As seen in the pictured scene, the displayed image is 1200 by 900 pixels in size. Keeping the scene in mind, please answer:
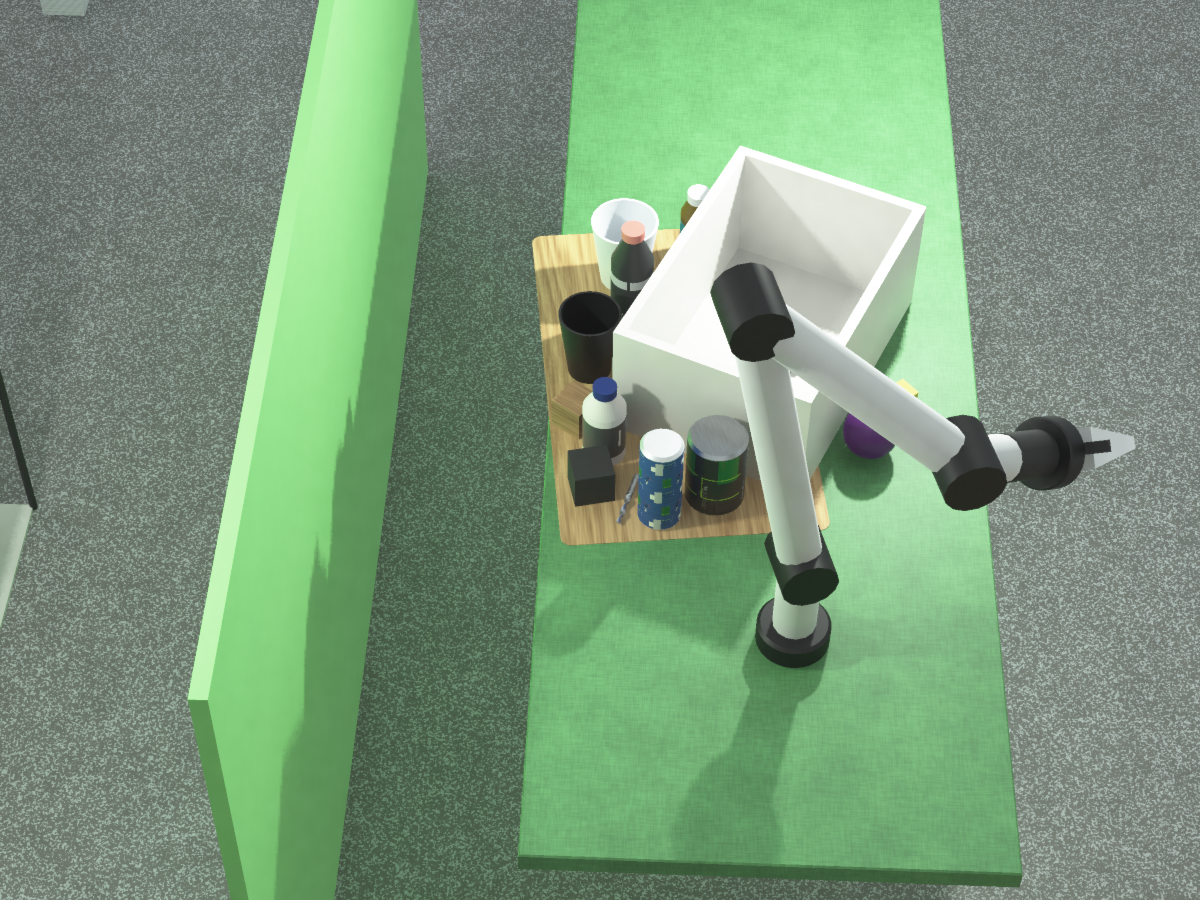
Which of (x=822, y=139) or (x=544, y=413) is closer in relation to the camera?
(x=822, y=139)

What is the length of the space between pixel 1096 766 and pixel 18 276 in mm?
2085

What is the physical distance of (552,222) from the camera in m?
4.289

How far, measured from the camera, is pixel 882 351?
9.895 feet

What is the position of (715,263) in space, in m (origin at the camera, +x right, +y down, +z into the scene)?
(0.153, -0.247, 3.064)

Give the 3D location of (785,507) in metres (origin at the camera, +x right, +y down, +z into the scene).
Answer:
(0.199, 0.062, 2.479)

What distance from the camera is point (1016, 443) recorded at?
238.5 cm

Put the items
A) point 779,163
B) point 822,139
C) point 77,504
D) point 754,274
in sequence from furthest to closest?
point 77,504
point 822,139
point 779,163
point 754,274

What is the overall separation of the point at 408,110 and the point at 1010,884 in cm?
197.6

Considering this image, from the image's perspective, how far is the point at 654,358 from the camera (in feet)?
9.187

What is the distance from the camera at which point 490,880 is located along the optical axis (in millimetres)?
3369

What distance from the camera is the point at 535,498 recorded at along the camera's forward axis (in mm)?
3848

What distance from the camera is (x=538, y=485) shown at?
3867mm

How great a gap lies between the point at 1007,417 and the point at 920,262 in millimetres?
910

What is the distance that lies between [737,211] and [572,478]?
48.3 centimetres

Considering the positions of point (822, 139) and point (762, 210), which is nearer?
point (762, 210)

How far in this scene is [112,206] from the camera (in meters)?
4.307

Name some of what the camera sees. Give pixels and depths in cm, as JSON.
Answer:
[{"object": "cube", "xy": [591, 475], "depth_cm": 280.8}, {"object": "can", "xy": [660, 479], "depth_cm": 274.1}]
